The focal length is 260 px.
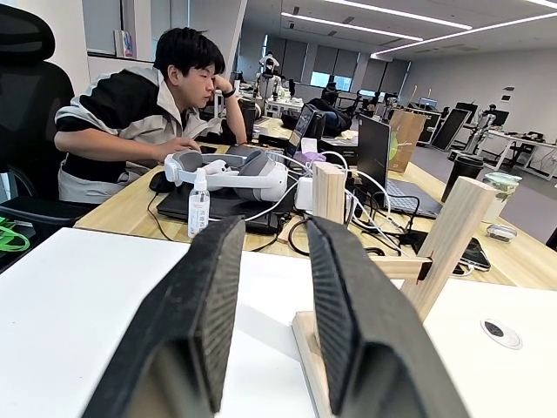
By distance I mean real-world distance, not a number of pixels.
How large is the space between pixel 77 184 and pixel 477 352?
3.554 feet

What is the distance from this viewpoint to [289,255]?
1.730 feet

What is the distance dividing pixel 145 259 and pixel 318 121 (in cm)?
89.8

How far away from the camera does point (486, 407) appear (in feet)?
1.005

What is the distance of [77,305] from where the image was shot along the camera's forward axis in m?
0.340

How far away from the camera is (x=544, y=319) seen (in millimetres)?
460

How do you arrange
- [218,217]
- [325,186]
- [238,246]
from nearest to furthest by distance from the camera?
[238,246]
[325,186]
[218,217]

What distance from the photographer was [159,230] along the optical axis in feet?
1.733

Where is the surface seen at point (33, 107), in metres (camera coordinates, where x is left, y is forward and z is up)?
(0.809, 0.867, 0.359)

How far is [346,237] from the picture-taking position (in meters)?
0.075

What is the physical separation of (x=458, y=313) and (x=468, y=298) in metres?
0.064

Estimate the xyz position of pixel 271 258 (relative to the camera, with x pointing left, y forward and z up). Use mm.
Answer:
(11, 493, -80)

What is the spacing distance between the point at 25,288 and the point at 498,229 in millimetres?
1039

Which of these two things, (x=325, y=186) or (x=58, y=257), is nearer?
(x=325, y=186)

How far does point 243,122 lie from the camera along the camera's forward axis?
4.004ft

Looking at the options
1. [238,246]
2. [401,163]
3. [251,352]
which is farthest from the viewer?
[401,163]

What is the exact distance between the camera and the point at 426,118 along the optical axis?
1.191m

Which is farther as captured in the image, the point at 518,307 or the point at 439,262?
the point at 518,307

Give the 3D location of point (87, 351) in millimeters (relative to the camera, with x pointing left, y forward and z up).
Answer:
(209, 291, -150)

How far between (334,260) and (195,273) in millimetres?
35

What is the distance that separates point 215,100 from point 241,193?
675 mm

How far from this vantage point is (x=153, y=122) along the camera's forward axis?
87.9 centimetres

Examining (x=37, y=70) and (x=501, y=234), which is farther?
(x=37, y=70)
